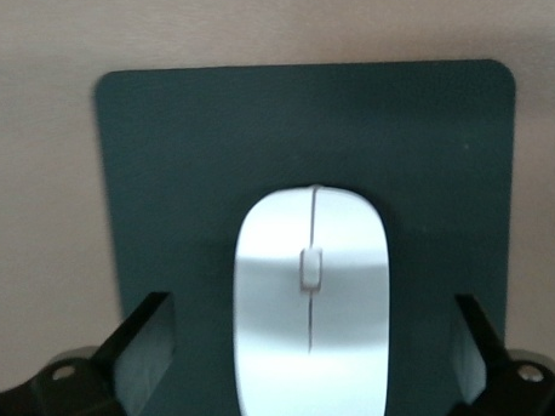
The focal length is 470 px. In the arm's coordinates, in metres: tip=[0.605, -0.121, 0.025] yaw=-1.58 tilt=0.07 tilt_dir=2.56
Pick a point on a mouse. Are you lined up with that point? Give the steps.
Mouse: pixel (312, 305)
Going straight down, the gripper lands at: (313, 313)
Gap right in the picture ≈ -0.001 m
Gap up in the picture ≈ 0.003 m
Picture right, in the arm's axes = (cos(yaw), sin(yaw)) = (cos(-1.58), sin(-1.58)) = (-0.009, -1.000)
Picture up, in the arm's axes = (-sin(yaw), cos(yaw)) = (1.000, -0.009)
Move = gap right × picture right + gap up × picture up = -0.001 × (-0.009, -1.000) + 0.003 × (1.000, -0.009) = (0.003, 0.001) m
Goal = tip + move = (0.605, -0.121) + (0.003, 0.001) = (0.608, -0.120) m
Length of the move = √(0.003² + 0.001²) = 0.003 m
Lined up (within 0.02 m)? 0.003 < 0.02, so yes
